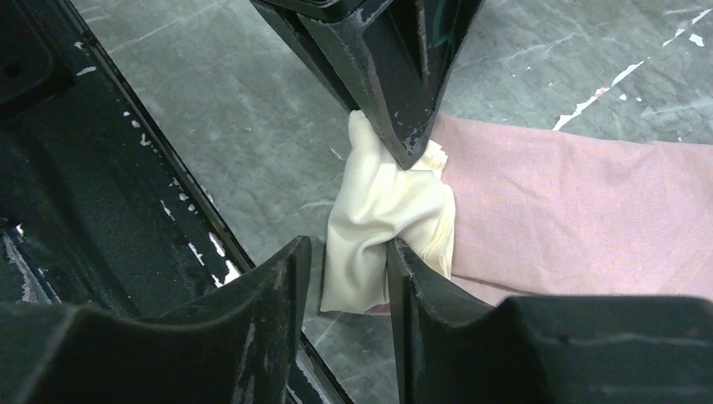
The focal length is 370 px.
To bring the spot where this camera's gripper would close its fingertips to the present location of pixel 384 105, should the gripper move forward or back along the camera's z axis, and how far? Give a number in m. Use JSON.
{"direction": "back", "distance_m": 0.032}

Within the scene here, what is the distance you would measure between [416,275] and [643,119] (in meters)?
0.166

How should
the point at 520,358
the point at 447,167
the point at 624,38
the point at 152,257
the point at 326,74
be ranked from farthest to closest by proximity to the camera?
the point at 624,38
the point at 447,167
the point at 152,257
the point at 326,74
the point at 520,358

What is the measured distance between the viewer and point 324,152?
0.162 metres

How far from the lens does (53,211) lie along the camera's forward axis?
0.143 meters

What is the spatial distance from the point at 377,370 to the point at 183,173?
116 millimetres

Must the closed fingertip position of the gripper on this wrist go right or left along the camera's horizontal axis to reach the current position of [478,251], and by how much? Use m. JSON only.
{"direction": "right", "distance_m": 0.057}

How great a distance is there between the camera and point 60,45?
0.155m

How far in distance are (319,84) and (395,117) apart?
5.8cm

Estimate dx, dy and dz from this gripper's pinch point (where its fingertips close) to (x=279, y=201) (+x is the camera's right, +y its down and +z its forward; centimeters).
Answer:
(-3.0, -1.8, 0.7)

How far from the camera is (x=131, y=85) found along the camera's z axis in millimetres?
157

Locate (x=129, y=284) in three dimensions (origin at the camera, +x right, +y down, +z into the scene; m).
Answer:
(-0.092, 0.033, 0.143)

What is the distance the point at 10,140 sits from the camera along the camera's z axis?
0.146 meters

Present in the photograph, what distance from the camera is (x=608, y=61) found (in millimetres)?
188

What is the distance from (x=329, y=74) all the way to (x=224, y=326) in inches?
3.52

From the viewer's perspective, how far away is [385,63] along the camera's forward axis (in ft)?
0.346

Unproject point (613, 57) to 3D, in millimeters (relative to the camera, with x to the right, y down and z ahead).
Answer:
(131, -74, 188)

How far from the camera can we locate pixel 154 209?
0.149 metres

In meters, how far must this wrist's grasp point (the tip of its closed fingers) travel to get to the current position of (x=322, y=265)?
0.015

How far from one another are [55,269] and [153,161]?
0.055 metres

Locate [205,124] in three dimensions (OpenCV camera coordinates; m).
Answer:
(-0.069, -0.033, 0.158)

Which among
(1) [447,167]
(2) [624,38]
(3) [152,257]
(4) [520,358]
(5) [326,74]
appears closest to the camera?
(4) [520,358]

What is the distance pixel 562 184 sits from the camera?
173 mm

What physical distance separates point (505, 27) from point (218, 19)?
0.460 ft

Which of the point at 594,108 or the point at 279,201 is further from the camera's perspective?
the point at 594,108

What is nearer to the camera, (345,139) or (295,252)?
(295,252)
